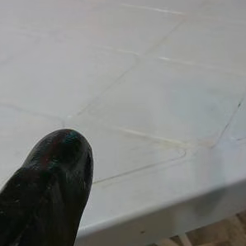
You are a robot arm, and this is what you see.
point (x=85, y=17) vs point (x=126, y=143), which is further away
point (x=85, y=17)
Estimate, in the real 3D scene, the distance from point (x=85, y=17) to point (x=134, y=52).
around 10.9 cm
How much distance separates the camera from point (x=53, y=206)?
around 7.3 cm
What distance is point (x=77, y=182) from the camera at?
around 9.0 cm
How far does the camera sit from point (x=46, y=69)?
around 33.3 cm
Compute the norm of the vector from point (x=46, y=69) to point (x=215, y=145).
around 18.1 cm
How far back from the lens is point (x=134, y=52)?
around 34.9 cm
